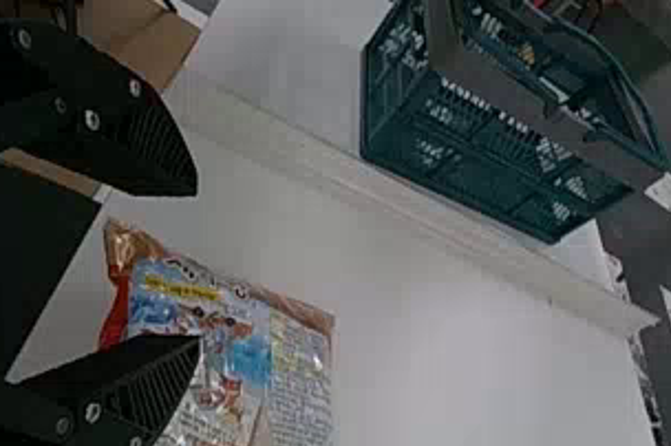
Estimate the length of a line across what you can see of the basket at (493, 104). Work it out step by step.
Actual span ≈ 35.8 cm
Opposite edges: (368, 46), (655, 178)
Apparent span = √((655 - 368)² + (178 - 46)²) = 316 px
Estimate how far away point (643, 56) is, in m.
5.224
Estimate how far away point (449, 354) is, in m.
0.432
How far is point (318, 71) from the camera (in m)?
0.541
